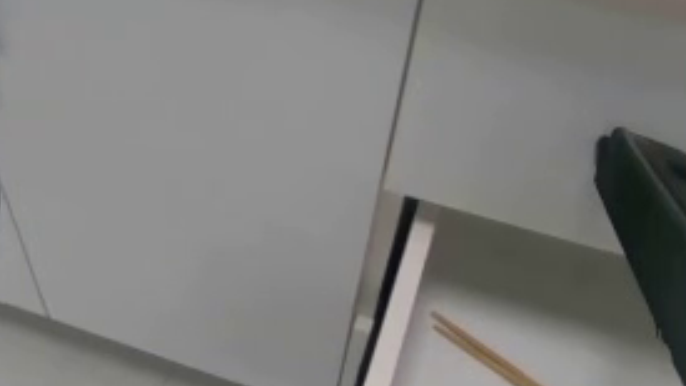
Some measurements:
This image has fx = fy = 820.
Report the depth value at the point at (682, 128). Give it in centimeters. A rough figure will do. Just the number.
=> 56
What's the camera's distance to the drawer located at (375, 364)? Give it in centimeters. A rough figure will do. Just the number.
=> 61
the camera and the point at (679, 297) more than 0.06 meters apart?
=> Yes.
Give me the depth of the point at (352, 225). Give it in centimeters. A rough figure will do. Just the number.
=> 73
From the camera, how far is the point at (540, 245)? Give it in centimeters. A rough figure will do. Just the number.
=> 88
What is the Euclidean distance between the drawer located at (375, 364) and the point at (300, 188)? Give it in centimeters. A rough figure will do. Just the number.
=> 17
